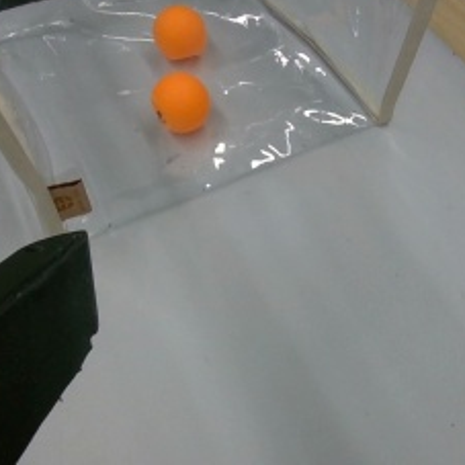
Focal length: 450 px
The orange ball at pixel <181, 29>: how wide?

39mm

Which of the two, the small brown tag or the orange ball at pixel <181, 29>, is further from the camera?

the orange ball

